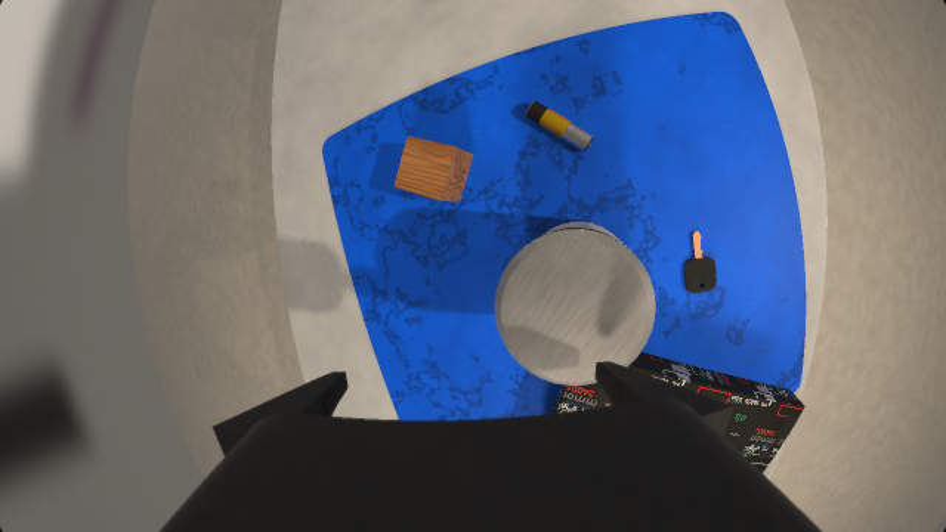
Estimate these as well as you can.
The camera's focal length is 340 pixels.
vertical error from the tool axis to the battery, wrist view: 12.9 centimetres up.
L/R offset from the jaws to the battery: 6.3 centimetres to the right.
in-plane offset from the tool axis to the block at [433, 169]: 2.4 centimetres to the left, then 9.7 centimetres up.
